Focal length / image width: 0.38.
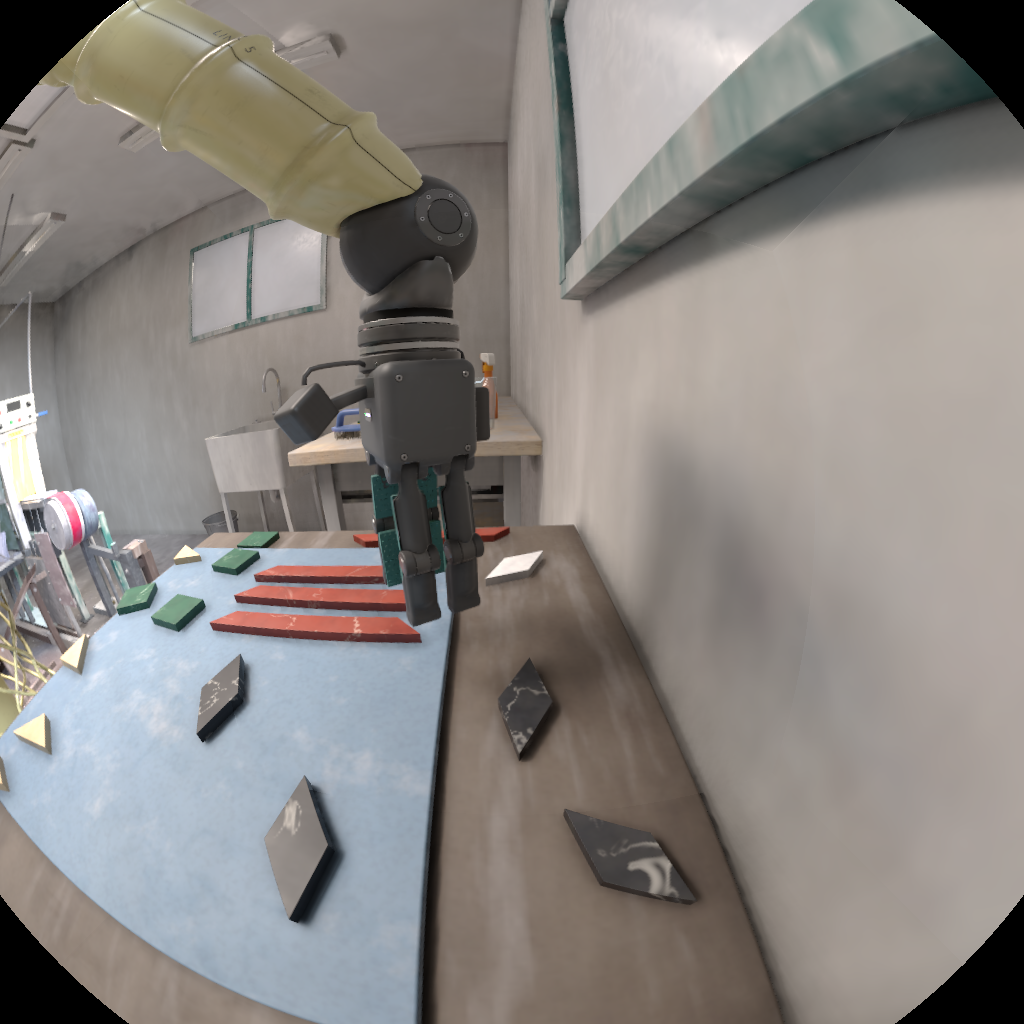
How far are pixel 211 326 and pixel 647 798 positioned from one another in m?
3.261

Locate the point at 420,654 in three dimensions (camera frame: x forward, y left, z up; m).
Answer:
(0.282, 0.072, -0.112)

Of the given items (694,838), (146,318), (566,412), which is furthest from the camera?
(146,318)

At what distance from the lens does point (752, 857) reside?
0.355 ft

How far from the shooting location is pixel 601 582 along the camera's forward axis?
15.69 inches

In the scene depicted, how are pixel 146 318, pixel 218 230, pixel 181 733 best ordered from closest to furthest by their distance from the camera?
pixel 181 733
pixel 218 230
pixel 146 318

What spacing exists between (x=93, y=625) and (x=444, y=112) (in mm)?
3647

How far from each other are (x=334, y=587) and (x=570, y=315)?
48.5cm

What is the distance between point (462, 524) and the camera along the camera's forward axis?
0.231m

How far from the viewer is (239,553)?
412 millimetres

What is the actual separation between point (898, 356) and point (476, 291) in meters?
2.427

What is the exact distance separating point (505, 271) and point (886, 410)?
2450 millimetres

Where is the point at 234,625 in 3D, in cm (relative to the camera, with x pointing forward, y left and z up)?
(28.0, 25.5, -10.4)

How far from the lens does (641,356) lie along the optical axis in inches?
10.93

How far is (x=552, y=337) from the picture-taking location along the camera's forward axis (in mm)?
690

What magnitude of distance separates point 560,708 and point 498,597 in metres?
0.151

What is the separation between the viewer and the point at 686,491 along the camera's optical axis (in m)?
0.223

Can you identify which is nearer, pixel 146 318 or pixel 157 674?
pixel 157 674

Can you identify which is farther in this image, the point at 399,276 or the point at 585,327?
the point at 585,327

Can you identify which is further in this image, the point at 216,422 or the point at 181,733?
the point at 216,422

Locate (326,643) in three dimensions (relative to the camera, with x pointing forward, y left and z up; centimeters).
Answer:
(28.6, 15.6, -11.1)

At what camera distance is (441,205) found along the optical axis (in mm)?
159

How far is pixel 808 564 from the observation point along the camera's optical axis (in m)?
0.117
